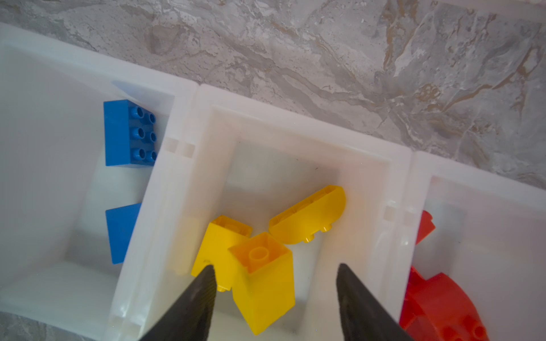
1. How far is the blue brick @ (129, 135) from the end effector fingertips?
About 0.145 metres
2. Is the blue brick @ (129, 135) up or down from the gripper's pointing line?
Up
